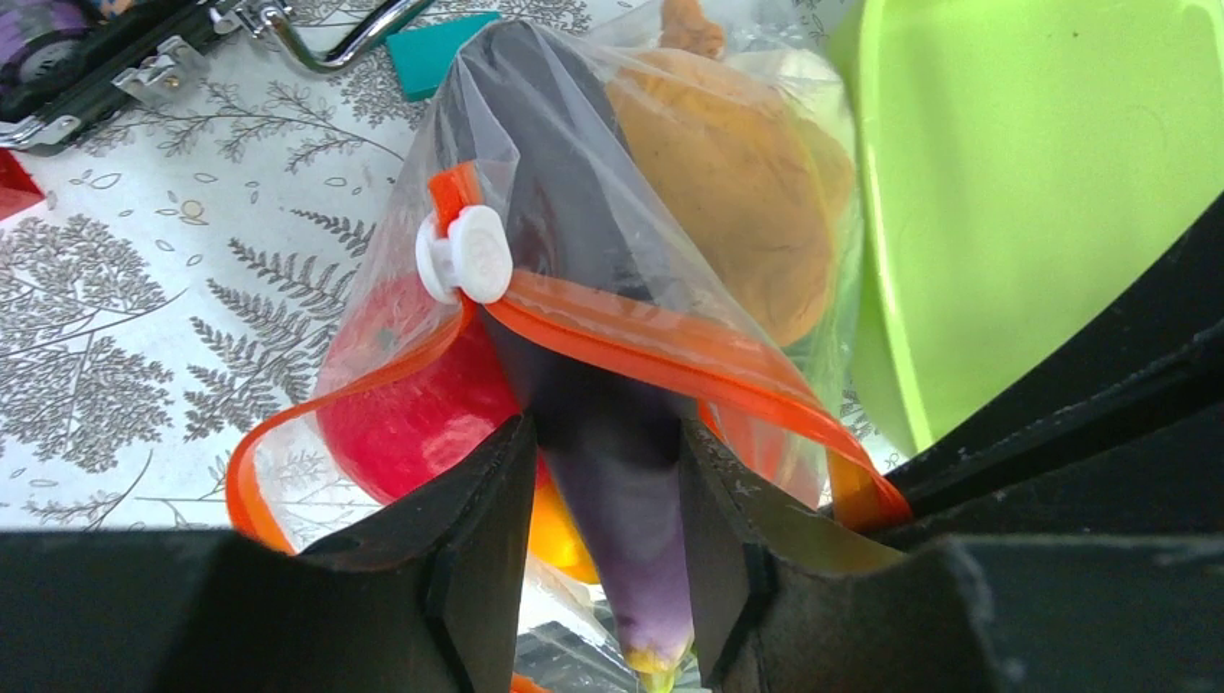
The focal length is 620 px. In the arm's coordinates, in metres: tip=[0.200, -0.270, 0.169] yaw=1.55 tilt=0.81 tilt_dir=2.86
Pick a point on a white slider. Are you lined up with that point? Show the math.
White slider: at (465, 263)
Where the gripper would land if lowered vertically: (606, 430)
Error right in the image ≈ -0.034 m
Error up in the image ≈ 0.037 m
Image right, in the arm's axes = (cos(yaw), sin(yaw)) = (cos(1.55), sin(1.55)) = (0.021, 1.000)
Image up, in the arm's axes = (-sin(yaw), cos(yaw)) = (-1.000, 0.021)
Move = error right · image right + error up · image up = -0.034 · (0.021, 1.000) + 0.037 · (-1.000, 0.021) = (-0.038, -0.033) m
Target = tip + move = (0.200, -0.270) + (-0.038, -0.033) = (0.162, -0.303) m
Distance to move = √((-0.038)² + (-0.033)²) = 0.050 m
Lined up (within 0.02 m)? 0.050 ≥ 0.02, so no
